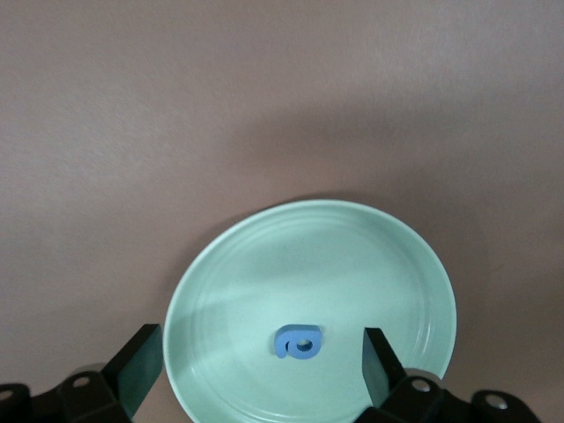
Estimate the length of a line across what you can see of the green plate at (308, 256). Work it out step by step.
Actual size ≈ 19.1 cm
Edge pixels: (167, 311), (456, 311)
Apparent size = 456 - 167 = 289 px
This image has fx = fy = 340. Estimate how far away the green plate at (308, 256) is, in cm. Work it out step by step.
Distance from the camera = focal length * actual size / apparent size = 340 * 19.1 / 289 = 22.5 cm
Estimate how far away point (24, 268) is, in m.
0.225
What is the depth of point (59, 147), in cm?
21.1
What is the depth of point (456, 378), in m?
0.282
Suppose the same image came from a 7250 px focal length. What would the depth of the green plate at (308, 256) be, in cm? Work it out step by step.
Distance from the camera = focal length * actual size / apparent size = 7250 * 19.1 / 289 = 479.2 cm
